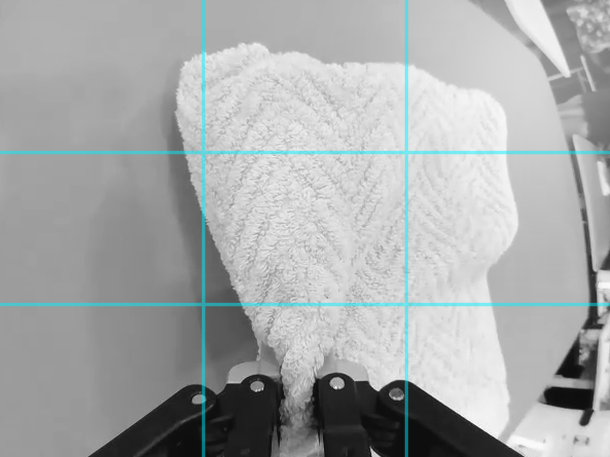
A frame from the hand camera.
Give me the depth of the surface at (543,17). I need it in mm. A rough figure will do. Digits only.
979

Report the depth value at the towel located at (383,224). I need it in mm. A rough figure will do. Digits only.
165

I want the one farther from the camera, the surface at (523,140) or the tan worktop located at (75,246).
surface at (523,140)

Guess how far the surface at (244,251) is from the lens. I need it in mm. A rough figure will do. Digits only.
123

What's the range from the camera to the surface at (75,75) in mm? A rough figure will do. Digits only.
142

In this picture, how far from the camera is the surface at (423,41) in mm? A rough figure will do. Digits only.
331

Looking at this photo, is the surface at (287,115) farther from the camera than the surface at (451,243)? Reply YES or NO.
NO

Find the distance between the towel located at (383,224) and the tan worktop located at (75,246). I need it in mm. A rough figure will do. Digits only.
136

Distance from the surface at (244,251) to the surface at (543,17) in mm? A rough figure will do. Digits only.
1441

